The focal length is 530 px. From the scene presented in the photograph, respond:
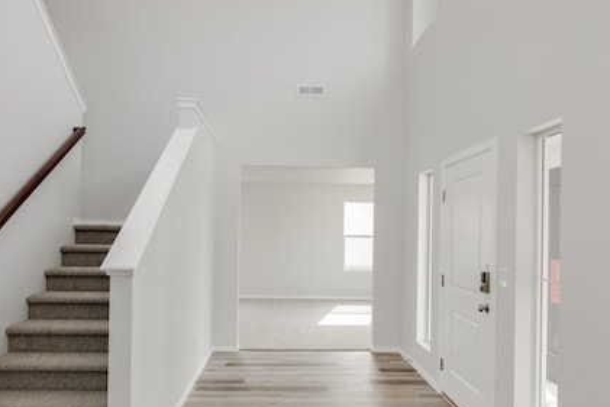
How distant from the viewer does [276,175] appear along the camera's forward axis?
32.8 feet

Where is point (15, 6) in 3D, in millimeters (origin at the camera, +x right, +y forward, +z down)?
(-1934, 3591, -1308)

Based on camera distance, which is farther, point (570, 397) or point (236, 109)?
point (236, 109)

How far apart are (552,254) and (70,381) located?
2.91 meters

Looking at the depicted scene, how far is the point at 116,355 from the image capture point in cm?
250

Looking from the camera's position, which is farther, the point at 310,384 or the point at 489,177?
the point at 310,384

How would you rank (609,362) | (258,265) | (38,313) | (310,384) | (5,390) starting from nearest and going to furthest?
1. (609,362)
2. (5,390)
3. (38,313)
4. (310,384)
5. (258,265)

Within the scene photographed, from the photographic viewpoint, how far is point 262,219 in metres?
11.1

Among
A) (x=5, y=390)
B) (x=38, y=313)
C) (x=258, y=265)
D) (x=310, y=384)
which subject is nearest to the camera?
(x=5, y=390)

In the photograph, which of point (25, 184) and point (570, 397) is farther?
point (25, 184)

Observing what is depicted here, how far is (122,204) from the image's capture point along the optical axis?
5871 millimetres

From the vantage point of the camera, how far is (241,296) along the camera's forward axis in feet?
35.4

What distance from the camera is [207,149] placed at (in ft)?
17.6

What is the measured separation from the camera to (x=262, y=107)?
241 inches

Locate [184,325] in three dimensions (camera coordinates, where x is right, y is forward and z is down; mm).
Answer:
(-955, 4132, 968)

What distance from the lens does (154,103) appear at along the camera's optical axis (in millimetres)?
6043

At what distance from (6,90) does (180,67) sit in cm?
280

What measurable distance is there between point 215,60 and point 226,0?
693 millimetres

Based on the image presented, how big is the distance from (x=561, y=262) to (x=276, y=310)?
6.83 m

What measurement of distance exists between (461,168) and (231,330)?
317cm

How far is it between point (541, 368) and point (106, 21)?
5612 millimetres

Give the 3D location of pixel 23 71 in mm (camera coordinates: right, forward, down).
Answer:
(-1963, 3730, -915)

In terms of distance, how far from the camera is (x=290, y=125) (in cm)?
615
